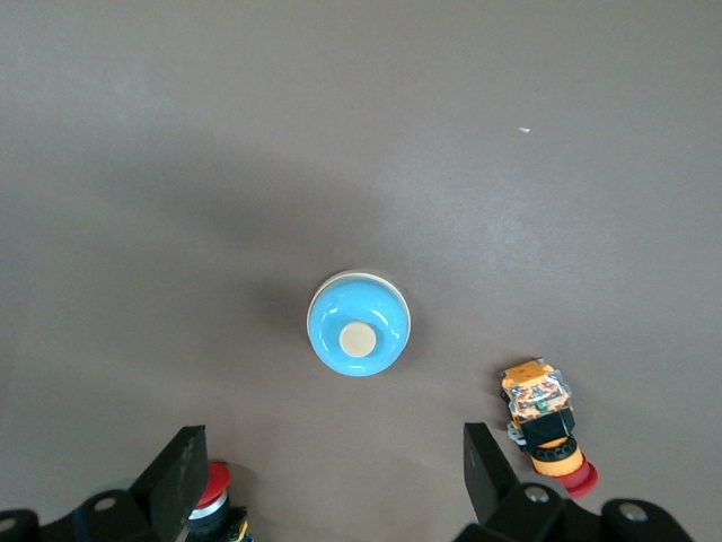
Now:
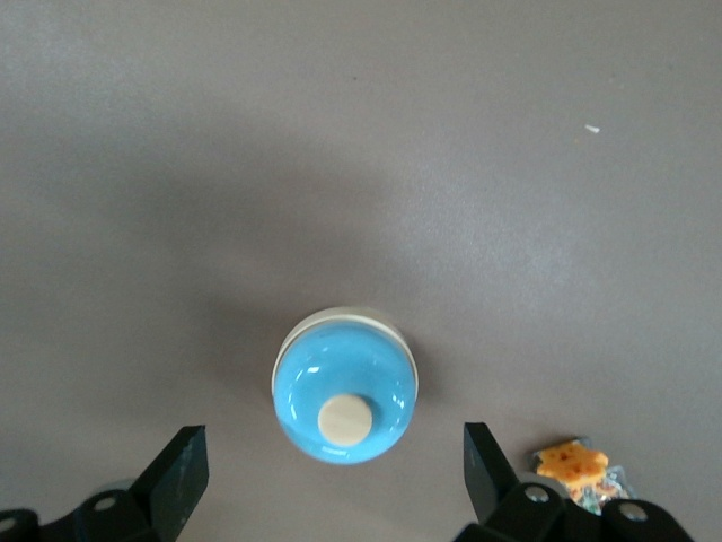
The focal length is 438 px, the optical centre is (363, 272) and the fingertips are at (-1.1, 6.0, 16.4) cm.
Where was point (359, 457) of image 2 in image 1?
[369, 370]
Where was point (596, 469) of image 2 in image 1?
[542, 373]
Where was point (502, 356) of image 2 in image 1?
[472, 298]
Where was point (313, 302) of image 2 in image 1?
[332, 267]
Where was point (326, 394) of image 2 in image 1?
[343, 323]
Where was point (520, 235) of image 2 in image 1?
[478, 210]
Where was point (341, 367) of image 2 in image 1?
[353, 305]
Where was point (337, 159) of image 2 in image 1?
[343, 165]
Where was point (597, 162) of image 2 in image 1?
[529, 153]
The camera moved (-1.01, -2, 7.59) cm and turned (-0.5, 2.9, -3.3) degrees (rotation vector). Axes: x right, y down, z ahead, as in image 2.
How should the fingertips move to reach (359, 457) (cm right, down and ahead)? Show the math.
Match in image 1: (369, 370)
Lens distortion: small
Without the rotation = (369, 370) rotated by (0.5, -2.9, 3.3) degrees = (341, 366)
Shift in y = 366 - 457 = -91 px
Pixels from centre = 366 - 272 = 94 px
Depth = (focal length × move down - pixels from centre × move ahead) / shift = (438 × (-2) - 94 × 7.59) / (-91) = (-876 - 713.46) / (-91) = -1589.46 / (-91) = 17.5 cm
Right of the camera = (x - centre x) × depth / focal length = (359 - 363) × 17.5 / 438 = -0.2 cm
Down from the camera = (y - centre y) × depth / focal length = (457 - 272) × 17.5 / 438 = 7.4 cm
From the fingertips = (right, down, depth) - fingertips = (-0.2, 7.4, 17.5) - (-1.1, 6.0, 16.4) = (0.9, 1.4, 1.1) cm
Is that point where the fingertips would close? maybe
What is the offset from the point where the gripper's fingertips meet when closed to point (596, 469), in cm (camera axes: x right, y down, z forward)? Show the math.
Match in image 1: (542, 373)
Lens distortion: small
Without the rotation = (542, 373) rotated by (0.5, -2.9, 3.3) degrees = (510, 376)
Shift in y = 376 - 469 = -93 px
Pixels from centre = 376 - 272 = 104 px
Depth = (focal length × move down - pixels from centre × move ahead) / shift = (438 × (-2) - 104 × 7.59) / (-93) = (-876 - 789.36) / (-93) = -1665.36 / (-93) = 17.9 cm
Right of the camera ≈ 9.7 cm
Down from the camera ≈ 8.1 cm
From the fingertips = (right, down, depth) - fingertips = (9.7, 8.1, 17.9) - (-1.1, 6.0, 16.4) = (10.8, 2.1, 1.5) cm
Is that point where the fingertips would close? no
